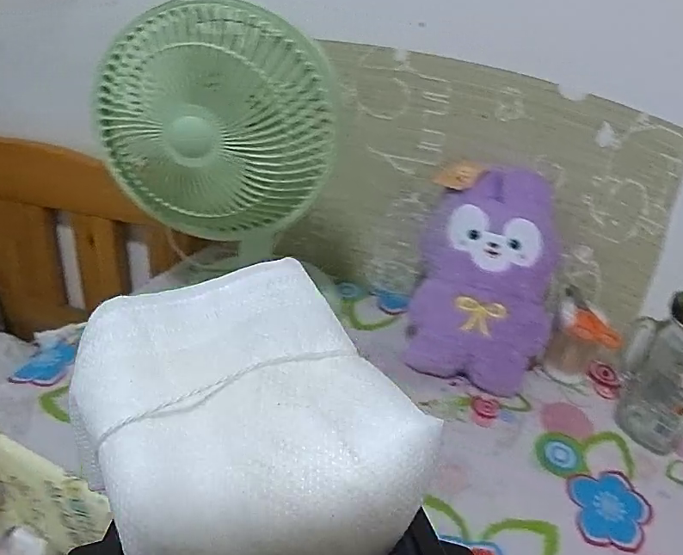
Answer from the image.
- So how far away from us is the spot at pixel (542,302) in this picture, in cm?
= 48.9
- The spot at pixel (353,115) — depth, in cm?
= 58.5
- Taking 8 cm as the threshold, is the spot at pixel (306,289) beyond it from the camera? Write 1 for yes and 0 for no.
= 1
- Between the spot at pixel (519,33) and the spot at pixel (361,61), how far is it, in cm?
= 17.4
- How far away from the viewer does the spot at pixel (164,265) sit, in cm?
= 70.2
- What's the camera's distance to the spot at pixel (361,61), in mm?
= 556
